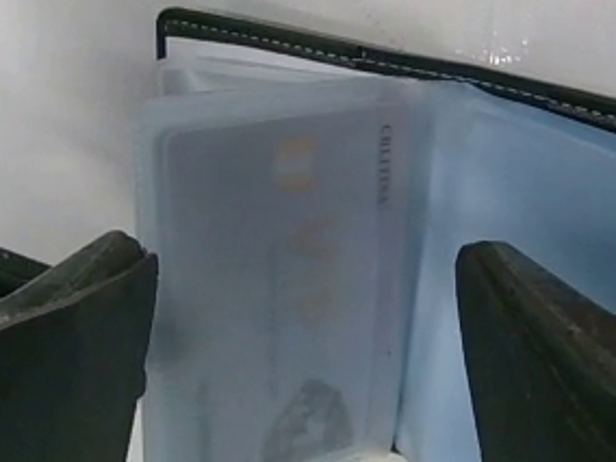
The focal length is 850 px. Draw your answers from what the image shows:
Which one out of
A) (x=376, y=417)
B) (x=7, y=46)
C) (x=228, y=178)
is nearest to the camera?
(x=228, y=178)

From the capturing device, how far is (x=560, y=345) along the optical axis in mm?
93

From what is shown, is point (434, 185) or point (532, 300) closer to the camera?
point (532, 300)

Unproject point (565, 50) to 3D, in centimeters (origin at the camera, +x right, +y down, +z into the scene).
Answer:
(5.0, -3.5, 15.9)

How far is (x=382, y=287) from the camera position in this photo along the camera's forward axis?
0.193 meters

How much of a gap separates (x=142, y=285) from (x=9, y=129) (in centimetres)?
16.6

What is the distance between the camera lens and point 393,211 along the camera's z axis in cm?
18.6

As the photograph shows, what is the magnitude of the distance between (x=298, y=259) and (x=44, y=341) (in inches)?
3.50

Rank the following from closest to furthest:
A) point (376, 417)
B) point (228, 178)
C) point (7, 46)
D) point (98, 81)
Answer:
point (228, 178)
point (376, 417)
point (98, 81)
point (7, 46)

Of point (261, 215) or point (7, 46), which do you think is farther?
point (7, 46)

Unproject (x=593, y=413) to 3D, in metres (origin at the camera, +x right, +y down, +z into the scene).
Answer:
(0.026, 0.017, 0.079)

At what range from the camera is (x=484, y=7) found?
16.6cm

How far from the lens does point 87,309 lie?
0.109 meters

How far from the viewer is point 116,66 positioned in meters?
0.239

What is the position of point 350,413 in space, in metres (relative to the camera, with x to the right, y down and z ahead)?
(0.011, 0.043, 0.205)

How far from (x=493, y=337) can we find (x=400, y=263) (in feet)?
0.240

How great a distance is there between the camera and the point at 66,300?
107 millimetres

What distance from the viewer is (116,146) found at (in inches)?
9.91

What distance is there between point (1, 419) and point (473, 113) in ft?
0.384

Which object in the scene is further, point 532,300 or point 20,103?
point 20,103

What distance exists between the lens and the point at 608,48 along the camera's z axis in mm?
154

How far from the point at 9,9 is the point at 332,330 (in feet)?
0.498
